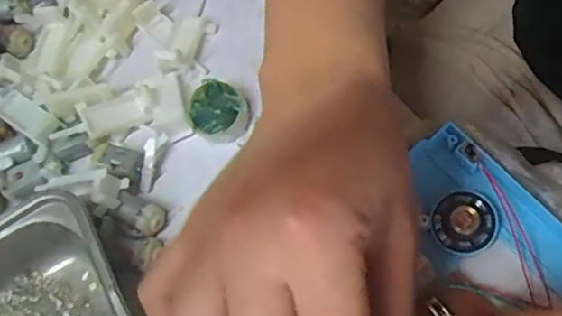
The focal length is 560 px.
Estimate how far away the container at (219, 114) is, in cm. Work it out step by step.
Edge pixels: (216, 79), (216, 142)
Actual size: about 3.7 cm
Apparent size = 142 - 79 = 63 px
Distance = focal length * actual size / apparent size = 560 * 3.7 / 63 = 32.9 cm
